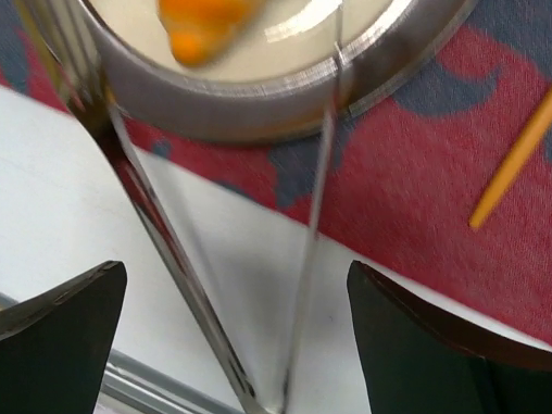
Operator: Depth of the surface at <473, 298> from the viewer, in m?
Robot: about 0.228 meters
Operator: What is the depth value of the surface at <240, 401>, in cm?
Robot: about 27.5 centimeters
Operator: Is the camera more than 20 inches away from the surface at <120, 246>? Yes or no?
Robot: no
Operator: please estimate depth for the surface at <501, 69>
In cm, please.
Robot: about 19.7 centimeters
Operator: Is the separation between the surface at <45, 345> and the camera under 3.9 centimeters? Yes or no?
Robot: no
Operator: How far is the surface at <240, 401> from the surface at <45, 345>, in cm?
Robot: about 21.0 centimeters
